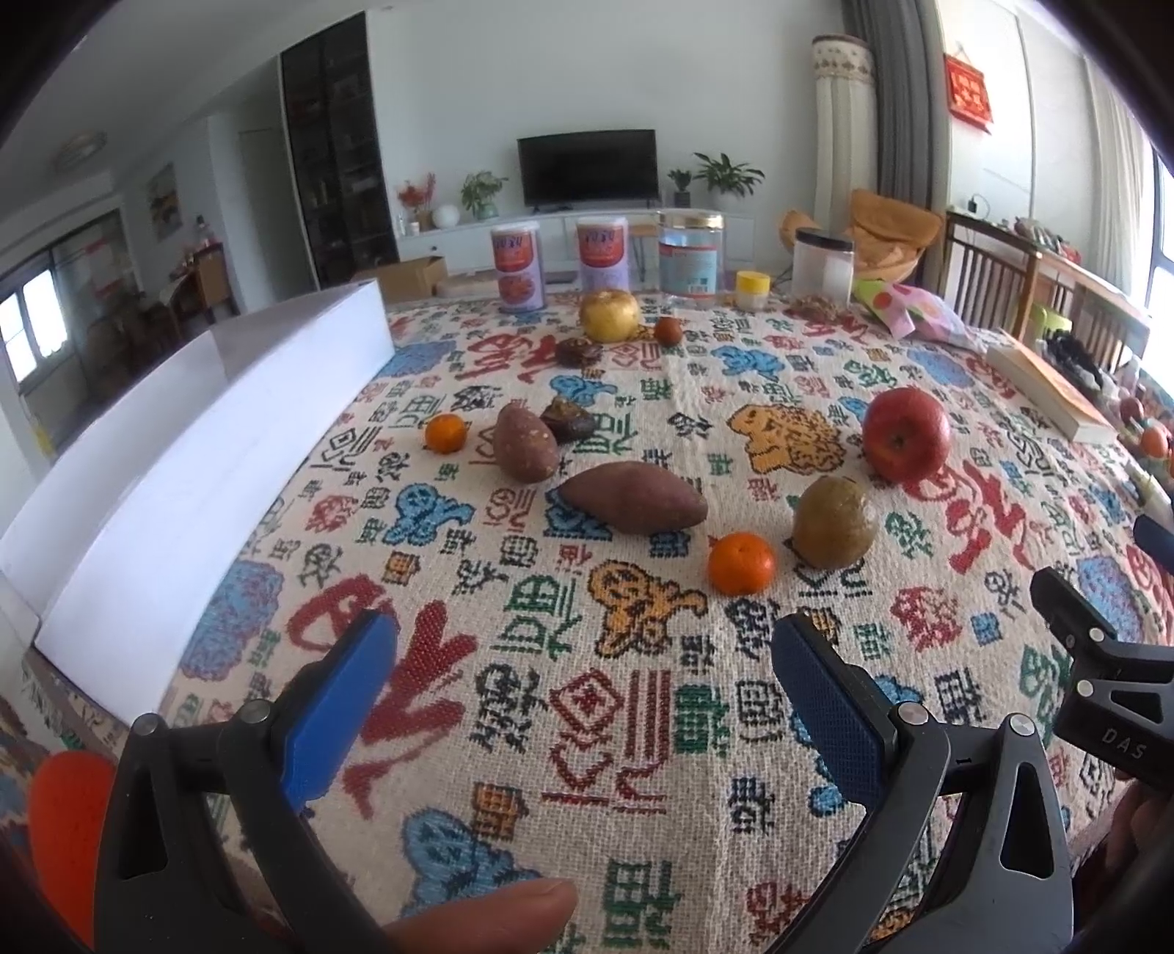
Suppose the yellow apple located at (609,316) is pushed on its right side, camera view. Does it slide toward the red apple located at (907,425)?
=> no
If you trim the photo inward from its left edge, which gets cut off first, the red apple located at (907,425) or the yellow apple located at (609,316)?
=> the yellow apple
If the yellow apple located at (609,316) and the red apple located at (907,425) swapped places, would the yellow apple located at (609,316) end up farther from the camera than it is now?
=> no
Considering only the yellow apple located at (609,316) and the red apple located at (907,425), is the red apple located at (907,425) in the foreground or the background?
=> the foreground
